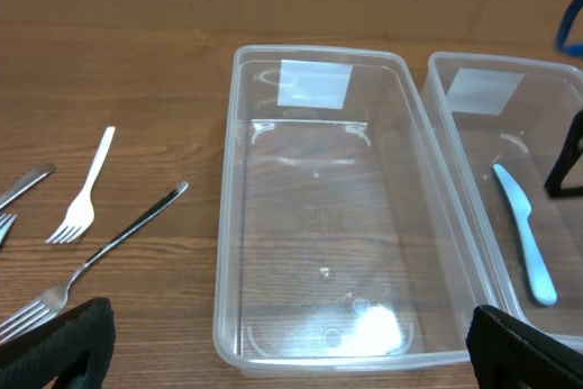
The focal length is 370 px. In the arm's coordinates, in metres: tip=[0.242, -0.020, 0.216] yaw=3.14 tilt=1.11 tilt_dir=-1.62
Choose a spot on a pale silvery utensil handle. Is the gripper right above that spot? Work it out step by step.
Pale silvery utensil handle: pixel (537, 272)
Where the gripper would land: below the picture
Error right in the picture ≈ 0.262 m
Error up in the picture ≈ 0.117 m
Picture right, in the arm's axes = (cos(yaw), sin(yaw)) = (cos(3.14), sin(3.14)) = (-1.000, 0.002)
Picture up, in the arm's axes = (-sin(yaw), cos(yaw)) = (-0.002, -1.000)
Move = error right · picture right + error up · picture up = 0.262 · (-1.000, 0.002) + 0.117 · (-0.002, -1.000) = (-0.262, -0.116) m
New position = tip + move = (0.242, -0.020) + (-0.262, -0.116) = (-0.020, -0.136) m
Distance to move = √((-0.262)² + (-0.116)²) = 0.287 m
Lined up (within 0.02 m)? 0.287 ≥ 0.02, so no
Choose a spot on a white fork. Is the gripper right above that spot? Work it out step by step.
White fork: pixel (75, 224)
Where the gripper would land: below the picture
Error right in the picture ≈ -0.188 m
Error up in the picture ≈ 0.153 m
Picture right, in the arm's axes = (cos(yaw), sin(yaw)) = (cos(3.14), sin(3.14)) = (-1.000, 0.002)
Picture up, in the arm's axes = (-sin(yaw), cos(yaw)) = (-0.002, -1.000)
Move = error right · picture right + error up · picture up = -0.188 · (-1.000, 0.002) + 0.153 · (-0.002, -1.000) = (0.188, -0.153) m
New position = tip + move = (0.242, -0.020) + (0.188, -0.153) = (0.430, -0.173) m
Distance to move = √(0.188² + (-0.153)²) = 0.242 m
Lined up (within 0.02 m)? 0.242 ≥ 0.02, so no
